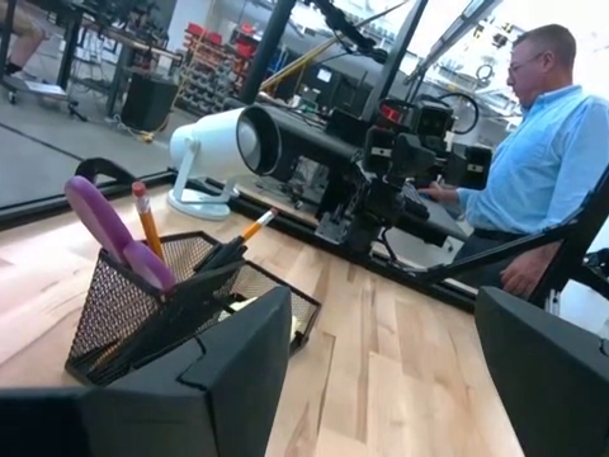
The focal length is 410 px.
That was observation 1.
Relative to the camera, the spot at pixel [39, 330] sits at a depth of 32.9 cm.
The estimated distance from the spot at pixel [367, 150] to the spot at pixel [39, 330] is 42.1 cm.
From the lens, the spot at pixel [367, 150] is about 57.4 cm away.
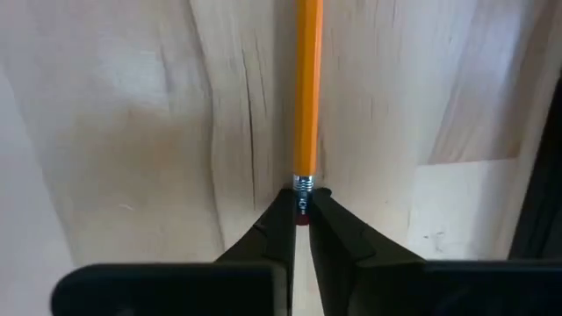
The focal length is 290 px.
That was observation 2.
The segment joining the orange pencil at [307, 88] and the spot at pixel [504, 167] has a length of 9.4 cm.
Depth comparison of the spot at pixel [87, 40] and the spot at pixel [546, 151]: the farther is the spot at pixel [546, 151].
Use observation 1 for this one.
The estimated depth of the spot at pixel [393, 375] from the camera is 44.8 cm.
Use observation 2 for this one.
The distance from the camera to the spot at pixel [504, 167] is 12.0 cm.
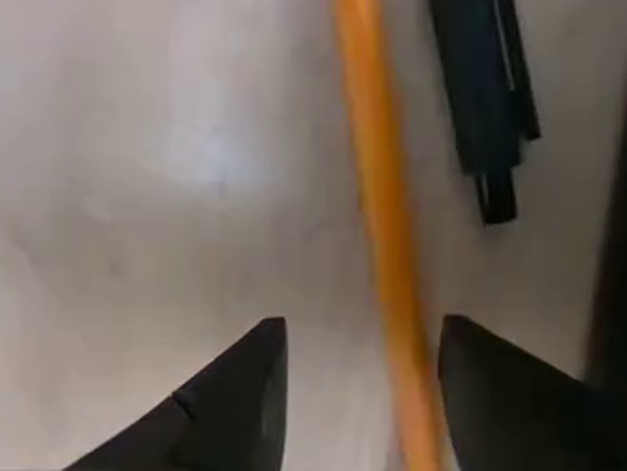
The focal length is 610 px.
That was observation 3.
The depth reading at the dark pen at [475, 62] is 10.5 cm.
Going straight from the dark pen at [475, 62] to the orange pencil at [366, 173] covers 2.6 cm.
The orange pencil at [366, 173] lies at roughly 10.9 cm from the camera.
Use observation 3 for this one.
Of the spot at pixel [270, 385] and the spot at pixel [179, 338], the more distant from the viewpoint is the spot at pixel [179, 338].
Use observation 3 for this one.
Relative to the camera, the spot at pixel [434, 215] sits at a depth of 11.4 cm.
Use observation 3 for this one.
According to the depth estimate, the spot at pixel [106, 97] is 11.2 cm from the camera.
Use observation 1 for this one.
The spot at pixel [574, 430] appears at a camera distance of 6.2 cm.
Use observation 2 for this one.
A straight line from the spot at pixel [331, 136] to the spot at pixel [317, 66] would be 2.6 cm long.
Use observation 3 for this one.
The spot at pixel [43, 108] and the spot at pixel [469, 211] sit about 8.0 cm from each other.
